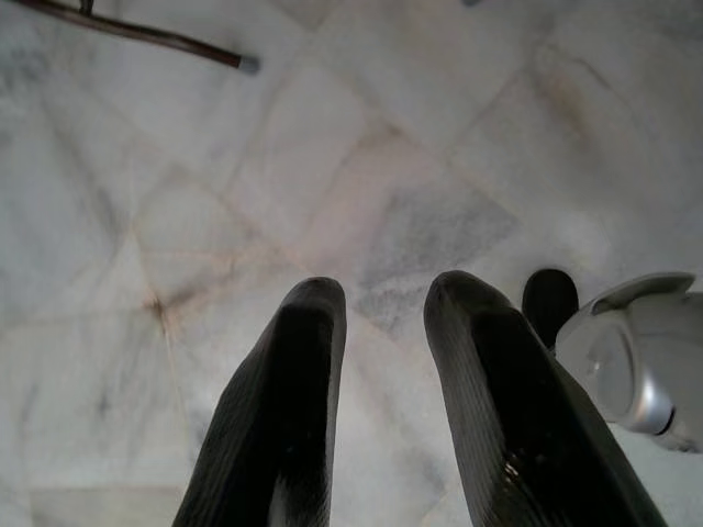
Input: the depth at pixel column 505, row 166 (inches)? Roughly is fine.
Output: 25 in
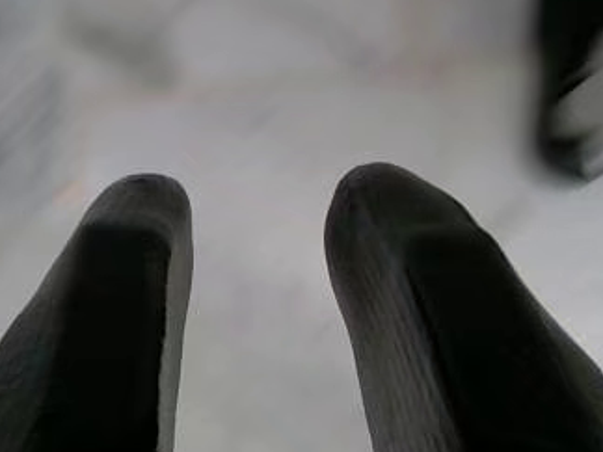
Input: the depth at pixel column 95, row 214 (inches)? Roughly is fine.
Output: 3 in
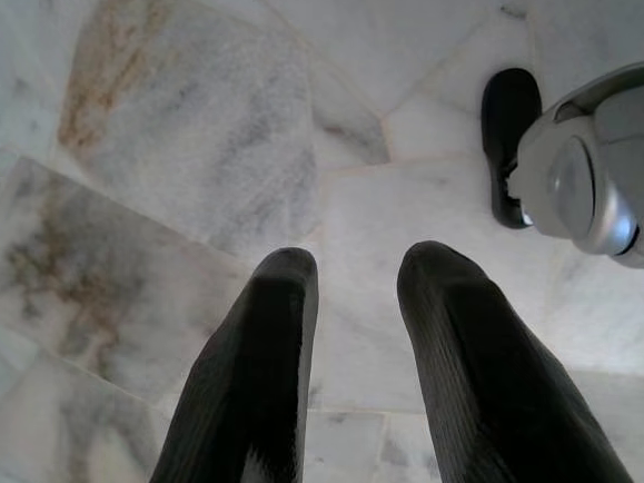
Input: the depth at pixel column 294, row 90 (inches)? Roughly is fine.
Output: 25 in
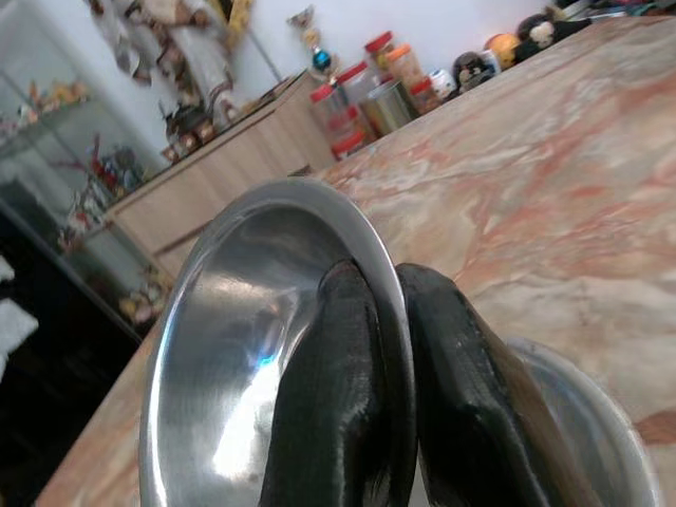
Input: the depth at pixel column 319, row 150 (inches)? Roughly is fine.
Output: 46 in
